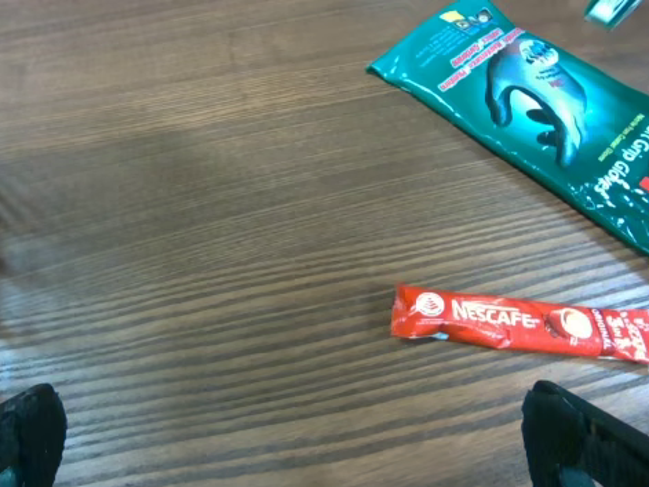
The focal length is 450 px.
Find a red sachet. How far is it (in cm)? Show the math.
Location: (480, 319)
Endpoints: (532, 350), (537, 302)
Apparent size = √((537 - 532)² + (350 - 302)²) = 48 px
Actual size ≈ 2.7 cm
Depth = focal length · actual size / apparent size = 450 · 2.7 / 48 = 25.3 cm
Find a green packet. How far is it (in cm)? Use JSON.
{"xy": [627, 156], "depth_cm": 30.0}
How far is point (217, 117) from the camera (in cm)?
32.6
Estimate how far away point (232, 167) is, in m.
0.30
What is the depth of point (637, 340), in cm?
24.3
